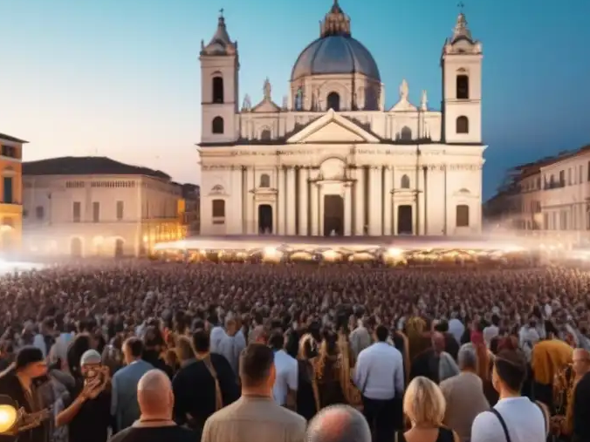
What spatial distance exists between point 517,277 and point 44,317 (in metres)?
16.5

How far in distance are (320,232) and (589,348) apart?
4303 cm

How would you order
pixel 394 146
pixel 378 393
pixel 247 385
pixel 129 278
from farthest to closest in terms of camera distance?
pixel 394 146 → pixel 129 278 → pixel 378 393 → pixel 247 385

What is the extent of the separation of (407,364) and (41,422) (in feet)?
15.2

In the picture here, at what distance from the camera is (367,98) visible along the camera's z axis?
191 ft

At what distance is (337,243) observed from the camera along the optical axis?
42.3 meters

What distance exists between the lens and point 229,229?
5242cm

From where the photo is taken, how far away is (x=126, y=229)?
53750mm

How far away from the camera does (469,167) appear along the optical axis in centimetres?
5095

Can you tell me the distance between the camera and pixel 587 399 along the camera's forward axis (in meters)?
5.79

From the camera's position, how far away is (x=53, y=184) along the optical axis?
2122 inches

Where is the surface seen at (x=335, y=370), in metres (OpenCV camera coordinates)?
(0.46, 1.70, 7.51)

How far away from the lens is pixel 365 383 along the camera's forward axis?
7.02 metres

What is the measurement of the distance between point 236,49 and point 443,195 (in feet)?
67.5

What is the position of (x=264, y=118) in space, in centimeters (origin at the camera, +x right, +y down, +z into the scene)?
(-256, -862, 5513)

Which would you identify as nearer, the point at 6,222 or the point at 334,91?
the point at 6,222

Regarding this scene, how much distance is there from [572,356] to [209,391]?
3.97 metres

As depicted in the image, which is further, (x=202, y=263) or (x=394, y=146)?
(x=394, y=146)

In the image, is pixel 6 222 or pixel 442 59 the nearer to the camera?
pixel 6 222

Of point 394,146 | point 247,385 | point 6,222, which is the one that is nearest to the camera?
point 247,385

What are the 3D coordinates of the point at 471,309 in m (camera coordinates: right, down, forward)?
(3.65, 1.82, 13.47)

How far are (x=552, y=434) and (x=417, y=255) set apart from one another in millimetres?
33251

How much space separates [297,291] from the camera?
18.1 meters
